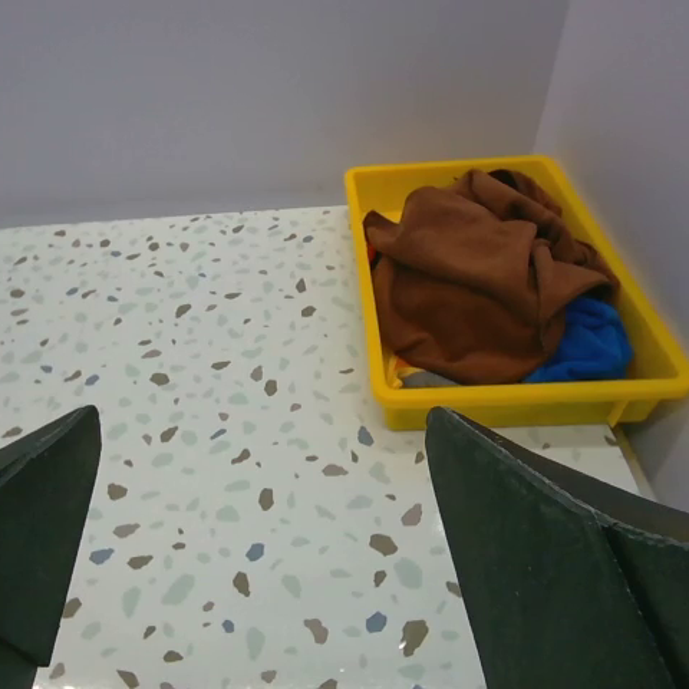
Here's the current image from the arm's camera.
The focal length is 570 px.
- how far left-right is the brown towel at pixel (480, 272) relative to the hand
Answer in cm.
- 18.3 centimeters right
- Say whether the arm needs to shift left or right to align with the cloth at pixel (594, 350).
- right
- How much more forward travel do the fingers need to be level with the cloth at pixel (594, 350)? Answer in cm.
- 20.8 centimeters
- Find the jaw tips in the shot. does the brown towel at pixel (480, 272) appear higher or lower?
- higher
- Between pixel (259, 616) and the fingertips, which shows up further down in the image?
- pixel (259, 616)
